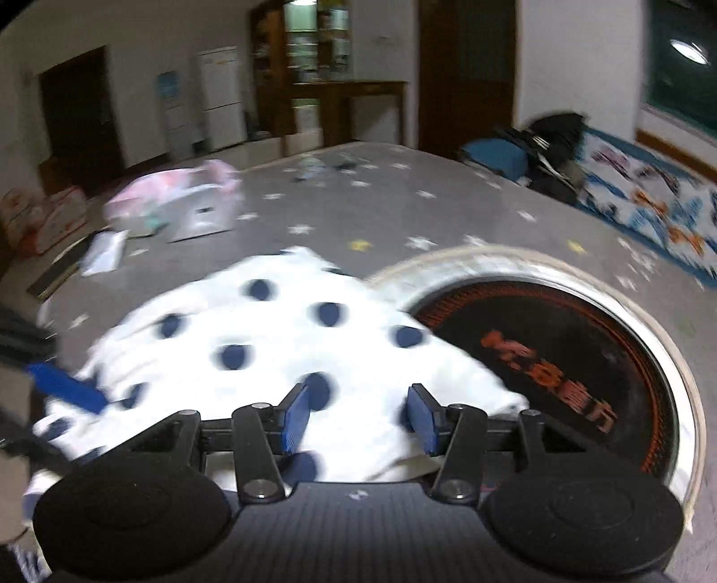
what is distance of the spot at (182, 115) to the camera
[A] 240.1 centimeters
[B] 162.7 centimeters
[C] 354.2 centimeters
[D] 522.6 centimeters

C

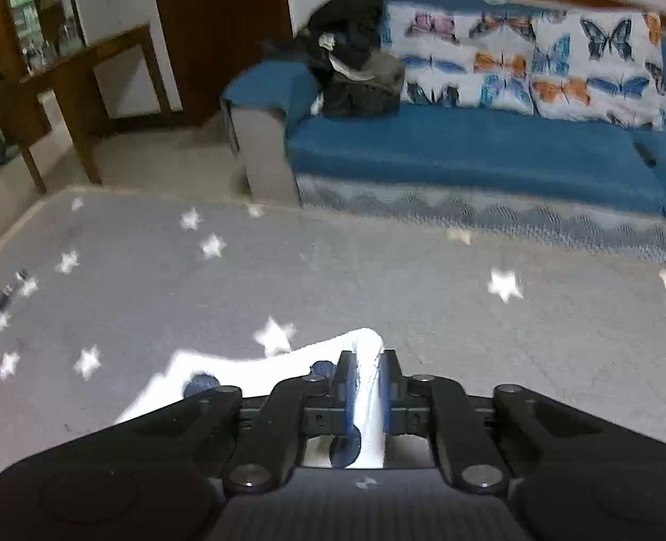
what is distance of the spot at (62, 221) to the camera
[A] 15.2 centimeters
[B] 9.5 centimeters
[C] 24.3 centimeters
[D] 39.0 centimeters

D

